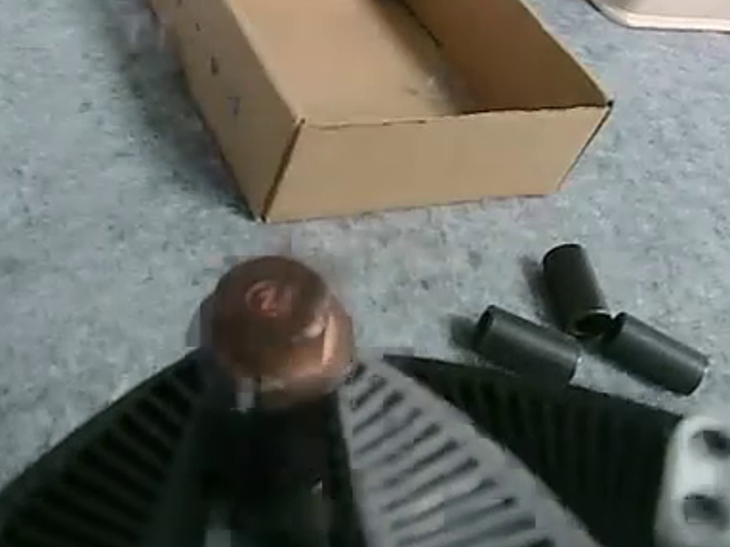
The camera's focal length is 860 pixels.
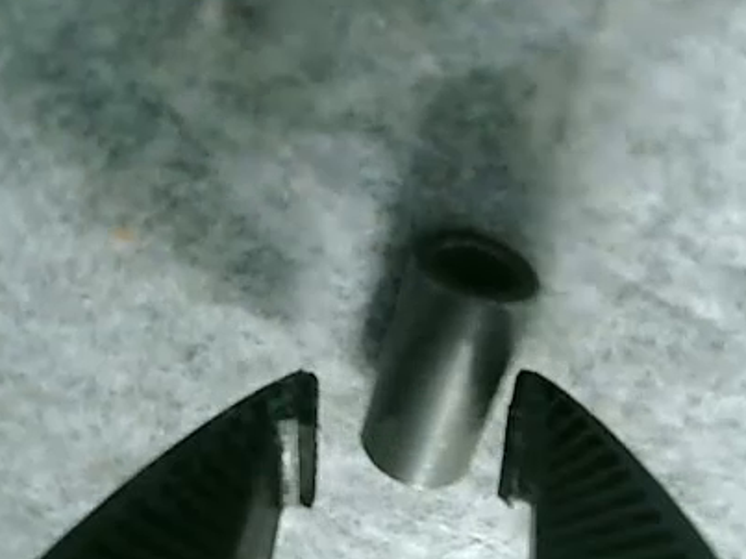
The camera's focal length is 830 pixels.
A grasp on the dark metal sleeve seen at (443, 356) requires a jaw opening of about 1.6 cm.
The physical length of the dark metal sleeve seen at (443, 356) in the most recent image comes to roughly 3.6 cm.
